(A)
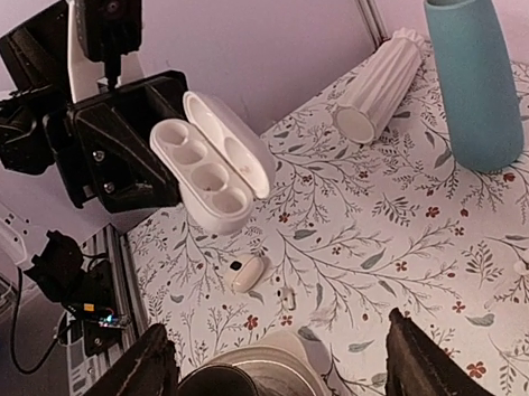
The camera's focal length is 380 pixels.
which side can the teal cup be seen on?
right
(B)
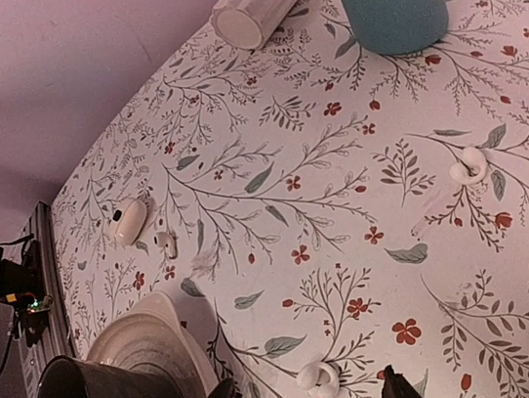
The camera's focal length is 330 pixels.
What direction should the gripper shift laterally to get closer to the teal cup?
right
